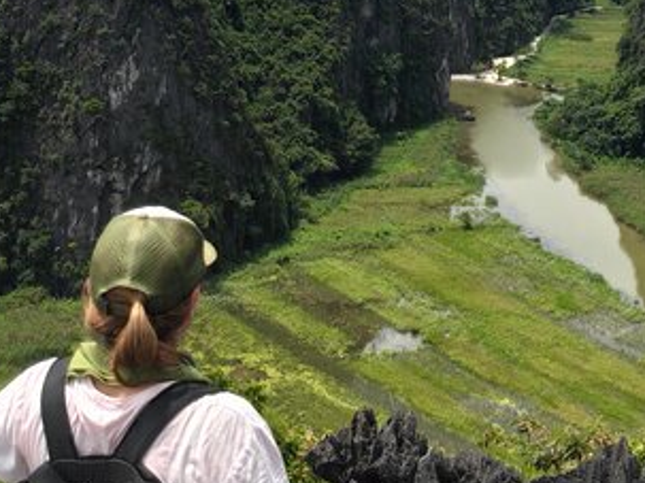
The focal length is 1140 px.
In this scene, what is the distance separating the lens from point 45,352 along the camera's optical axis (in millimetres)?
38764

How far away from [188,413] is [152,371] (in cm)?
18

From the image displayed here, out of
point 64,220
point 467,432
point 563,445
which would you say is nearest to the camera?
point 563,445

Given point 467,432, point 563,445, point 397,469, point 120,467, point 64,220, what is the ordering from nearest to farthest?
point 120,467, point 397,469, point 563,445, point 467,432, point 64,220

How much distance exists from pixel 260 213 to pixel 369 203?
7147mm

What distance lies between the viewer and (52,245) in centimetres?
4792

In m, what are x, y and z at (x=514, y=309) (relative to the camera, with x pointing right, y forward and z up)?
(7.00, 41.33, -2.49)

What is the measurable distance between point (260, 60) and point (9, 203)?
20484mm

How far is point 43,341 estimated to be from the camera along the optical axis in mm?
40082

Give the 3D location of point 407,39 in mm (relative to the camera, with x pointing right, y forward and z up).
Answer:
(5593, 74707, 13223)

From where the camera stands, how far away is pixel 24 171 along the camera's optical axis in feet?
162

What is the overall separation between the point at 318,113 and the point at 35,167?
17866mm

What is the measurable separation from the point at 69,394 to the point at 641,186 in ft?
187

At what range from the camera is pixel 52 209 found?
48.9m

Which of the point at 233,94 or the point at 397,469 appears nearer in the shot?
the point at 397,469

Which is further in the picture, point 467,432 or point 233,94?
point 233,94

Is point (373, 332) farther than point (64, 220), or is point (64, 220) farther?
point (64, 220)

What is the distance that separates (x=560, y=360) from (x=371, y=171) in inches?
1068

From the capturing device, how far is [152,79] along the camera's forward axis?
50.6m

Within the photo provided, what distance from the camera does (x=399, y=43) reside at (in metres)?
73.9

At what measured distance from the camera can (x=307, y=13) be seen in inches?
2682

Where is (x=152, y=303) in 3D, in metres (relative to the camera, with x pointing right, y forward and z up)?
(-0.53, 3.61, -0.19)

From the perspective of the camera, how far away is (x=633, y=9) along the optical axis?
7591cm
